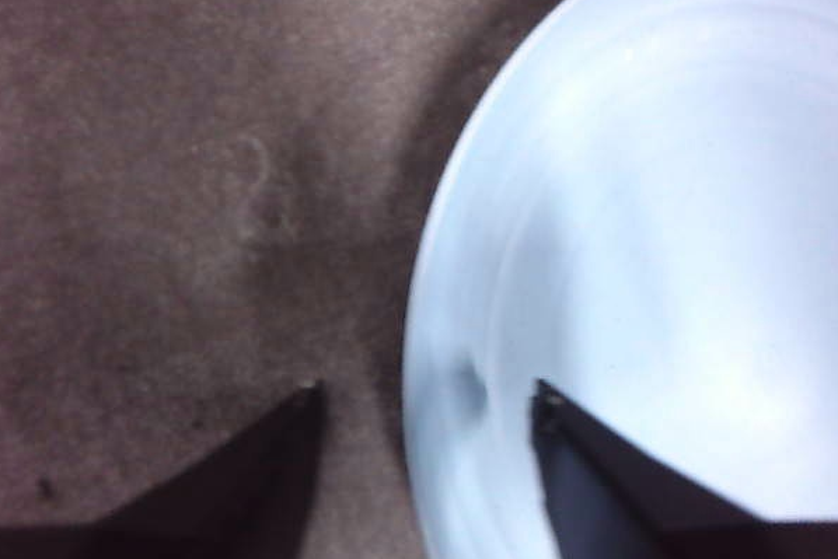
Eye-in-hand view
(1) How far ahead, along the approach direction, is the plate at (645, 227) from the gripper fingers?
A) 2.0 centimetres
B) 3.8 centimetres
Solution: B
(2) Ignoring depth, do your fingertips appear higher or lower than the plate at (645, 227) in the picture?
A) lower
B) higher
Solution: A
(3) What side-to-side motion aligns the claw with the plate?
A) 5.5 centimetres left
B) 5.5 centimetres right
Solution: B
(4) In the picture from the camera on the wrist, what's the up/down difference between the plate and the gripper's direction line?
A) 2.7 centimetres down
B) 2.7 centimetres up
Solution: B
